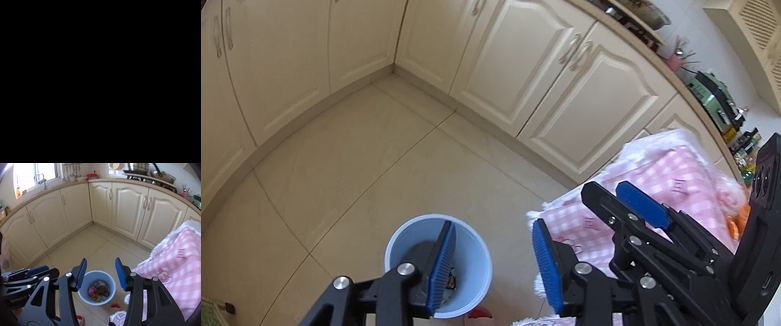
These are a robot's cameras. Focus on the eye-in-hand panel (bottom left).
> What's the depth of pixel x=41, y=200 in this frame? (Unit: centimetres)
56.1
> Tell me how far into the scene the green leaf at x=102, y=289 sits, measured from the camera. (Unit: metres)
0.577
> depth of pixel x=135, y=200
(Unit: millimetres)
646
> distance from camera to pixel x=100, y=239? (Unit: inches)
44.2
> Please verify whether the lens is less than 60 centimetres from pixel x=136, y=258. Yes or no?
No.
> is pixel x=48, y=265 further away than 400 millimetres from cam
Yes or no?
Yes.
